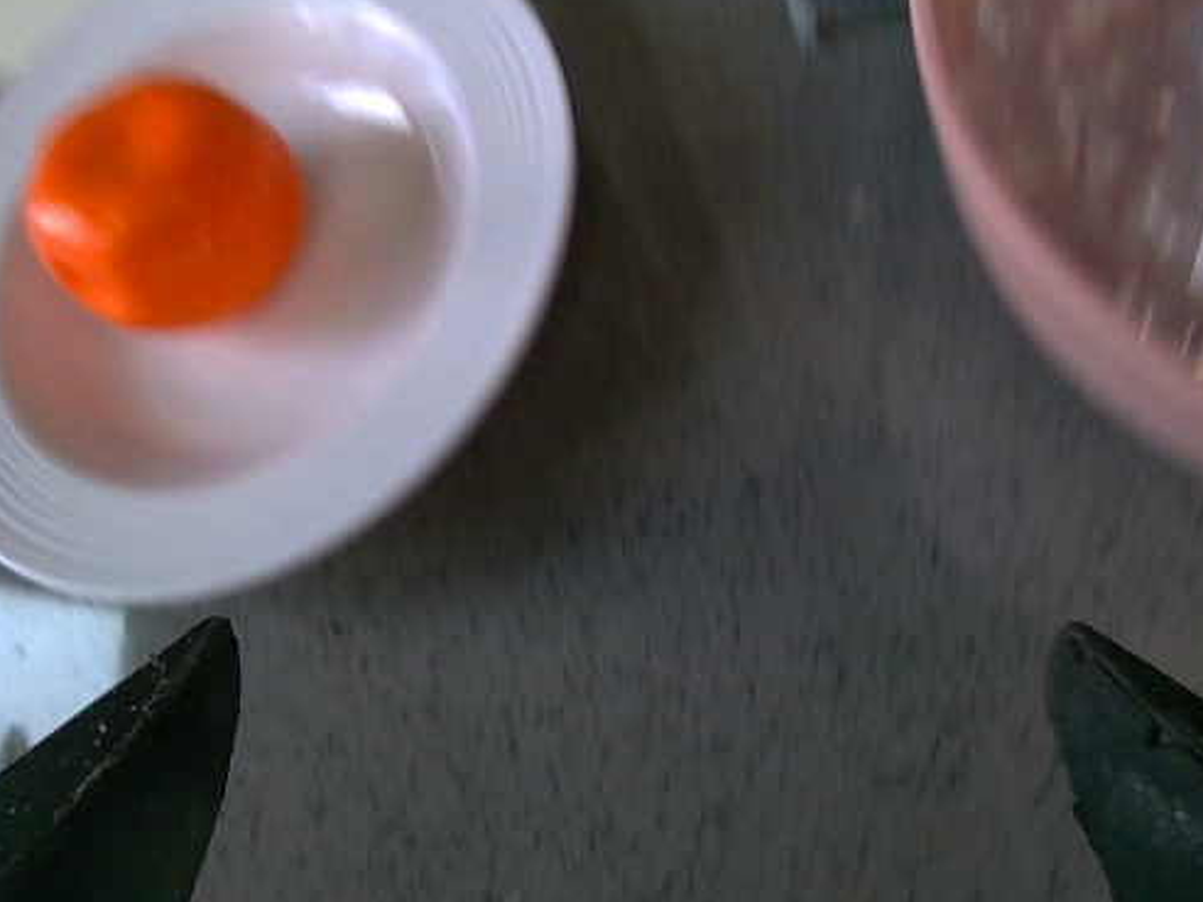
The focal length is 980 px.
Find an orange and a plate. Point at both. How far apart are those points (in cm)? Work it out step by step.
Orange: at (162, 197), depth: about 24.8 cm
Plate: at (126, 466), depth: about 27.1 cm
Offset across the image: about 7.2 cm
Depth offset = 27.1 - 24.8 = 2.3 cm
Straight-line distance = sqrt(offset across the image^2 + depth offset^2) = sqrt(7.2^2 + 2.3^2) = 7.6 cm
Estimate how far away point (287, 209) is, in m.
0.275
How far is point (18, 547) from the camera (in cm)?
25.7
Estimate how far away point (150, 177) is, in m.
0.247
